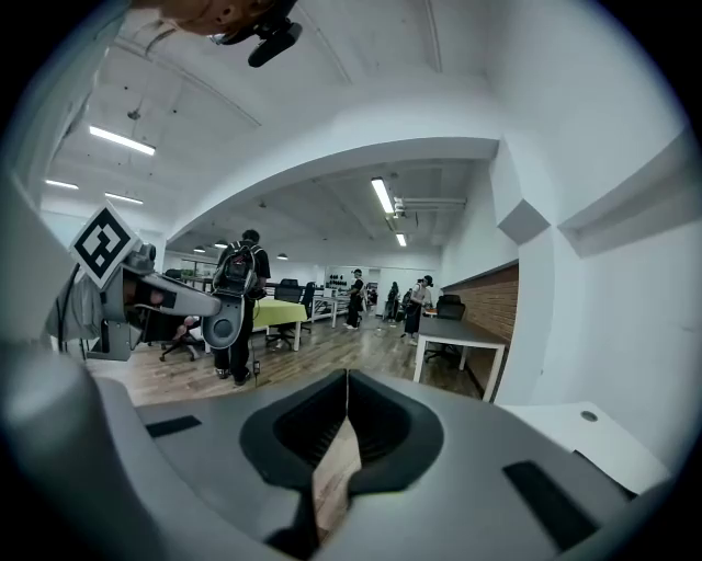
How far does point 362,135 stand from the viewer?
3.309 ft

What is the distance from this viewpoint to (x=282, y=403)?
0.198 feet

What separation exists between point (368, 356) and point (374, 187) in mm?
2728

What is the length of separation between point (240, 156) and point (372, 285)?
4.276 m

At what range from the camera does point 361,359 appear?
2313 mm

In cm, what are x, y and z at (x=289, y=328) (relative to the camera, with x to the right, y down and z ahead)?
(-112.7, 77.3, 287.6)

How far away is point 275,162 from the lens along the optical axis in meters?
1.377

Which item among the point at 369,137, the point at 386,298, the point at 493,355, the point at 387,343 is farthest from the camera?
the point at 386,298

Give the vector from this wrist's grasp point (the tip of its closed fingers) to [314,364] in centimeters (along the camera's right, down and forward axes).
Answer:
(-47.0, 97.4, 191.9)

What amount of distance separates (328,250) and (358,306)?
1928mm

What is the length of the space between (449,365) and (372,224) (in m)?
3.829

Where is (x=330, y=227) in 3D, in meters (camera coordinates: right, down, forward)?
(-0.579, -1.690, 4.602)

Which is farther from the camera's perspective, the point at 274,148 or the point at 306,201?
the point at 306,201

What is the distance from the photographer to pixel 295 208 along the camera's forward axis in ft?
11.869

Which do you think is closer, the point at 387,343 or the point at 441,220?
the point at 387,343

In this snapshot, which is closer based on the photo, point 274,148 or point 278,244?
point 274,148

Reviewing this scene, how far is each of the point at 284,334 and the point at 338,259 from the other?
279.0cm

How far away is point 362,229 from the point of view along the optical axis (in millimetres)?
4661

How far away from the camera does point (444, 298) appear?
272.9 cm

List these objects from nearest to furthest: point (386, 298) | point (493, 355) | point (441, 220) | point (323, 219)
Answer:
point (493, 355) → point (441, 220) → point (323, 219) → point (386, 298)

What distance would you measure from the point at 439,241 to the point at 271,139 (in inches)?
185.42

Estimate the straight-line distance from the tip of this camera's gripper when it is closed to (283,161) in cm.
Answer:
187.7

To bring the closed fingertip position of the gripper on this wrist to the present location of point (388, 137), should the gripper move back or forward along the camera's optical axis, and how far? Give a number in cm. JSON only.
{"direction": "forward", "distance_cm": 82.2}

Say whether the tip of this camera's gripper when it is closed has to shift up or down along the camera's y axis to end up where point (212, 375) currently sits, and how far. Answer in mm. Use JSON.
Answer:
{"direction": "down", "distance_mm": 885}

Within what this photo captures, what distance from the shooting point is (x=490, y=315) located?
156.2 cm

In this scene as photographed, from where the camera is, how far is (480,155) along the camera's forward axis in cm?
81.9

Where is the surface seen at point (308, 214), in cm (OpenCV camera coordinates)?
(-106.1, -181.4, 392.4)
